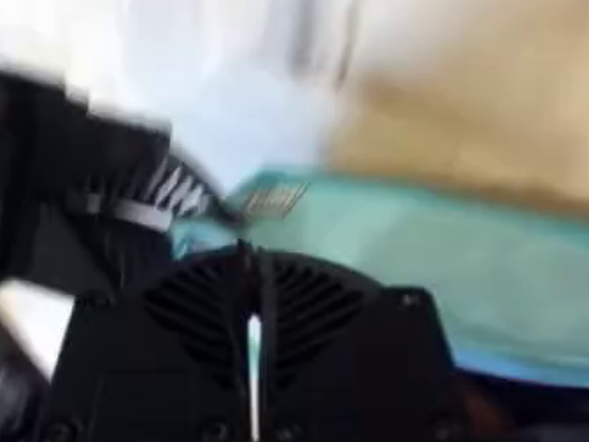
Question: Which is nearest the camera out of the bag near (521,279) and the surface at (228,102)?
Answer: bag near (521,279)

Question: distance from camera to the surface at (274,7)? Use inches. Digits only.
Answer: 14.8

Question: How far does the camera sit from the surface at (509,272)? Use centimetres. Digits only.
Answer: 26.4

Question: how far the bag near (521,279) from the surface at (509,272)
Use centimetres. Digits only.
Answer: 0.6

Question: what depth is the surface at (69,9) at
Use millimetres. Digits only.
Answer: 537

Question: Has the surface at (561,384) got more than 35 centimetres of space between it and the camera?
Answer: No.

